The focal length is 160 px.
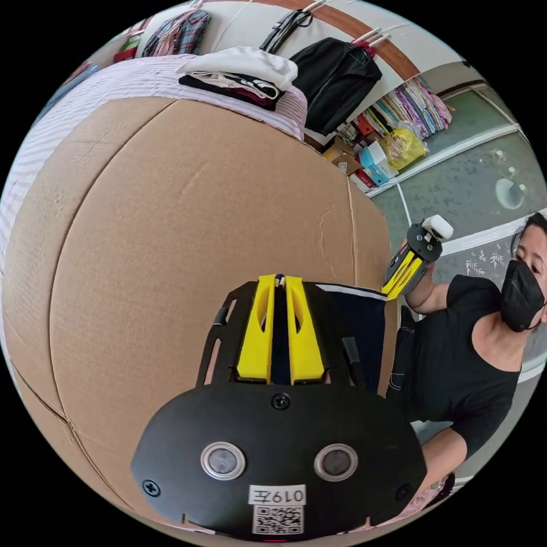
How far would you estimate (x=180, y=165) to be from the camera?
0.937ft

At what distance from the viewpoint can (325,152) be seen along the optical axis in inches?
79.81

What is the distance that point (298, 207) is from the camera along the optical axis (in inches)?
16.80

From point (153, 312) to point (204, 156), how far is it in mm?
383

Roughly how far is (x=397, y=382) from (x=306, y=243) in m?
0.77

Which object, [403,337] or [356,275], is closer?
[356,275]

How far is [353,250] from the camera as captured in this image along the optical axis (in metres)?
0.52

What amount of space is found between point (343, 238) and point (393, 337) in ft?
1.74

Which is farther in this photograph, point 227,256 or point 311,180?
point 311,180

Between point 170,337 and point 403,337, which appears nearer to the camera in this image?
point 170,337

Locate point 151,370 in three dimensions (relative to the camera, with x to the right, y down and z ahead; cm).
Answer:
(-22.9, 16.9, 20.7)

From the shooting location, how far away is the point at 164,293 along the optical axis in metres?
0.25

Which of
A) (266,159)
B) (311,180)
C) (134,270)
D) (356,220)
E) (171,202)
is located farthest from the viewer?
(356,220)

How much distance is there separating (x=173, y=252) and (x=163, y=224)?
6.4 cm

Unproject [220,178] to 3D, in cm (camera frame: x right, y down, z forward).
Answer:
(-13.7, -23.6, 32.9)

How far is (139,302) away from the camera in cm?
22.1

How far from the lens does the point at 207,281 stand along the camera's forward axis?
0.944ft

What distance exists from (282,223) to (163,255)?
279 millimetres

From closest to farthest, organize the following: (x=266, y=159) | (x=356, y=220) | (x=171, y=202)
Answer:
1. (x=171, y=202)
2. (x=266, y=159)
3. (x=356, y=220)

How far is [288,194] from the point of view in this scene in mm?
417

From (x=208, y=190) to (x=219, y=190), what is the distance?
27 millimetres

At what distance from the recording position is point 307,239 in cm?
42.3

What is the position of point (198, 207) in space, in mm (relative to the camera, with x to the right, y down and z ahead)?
(-167, -147, 298)
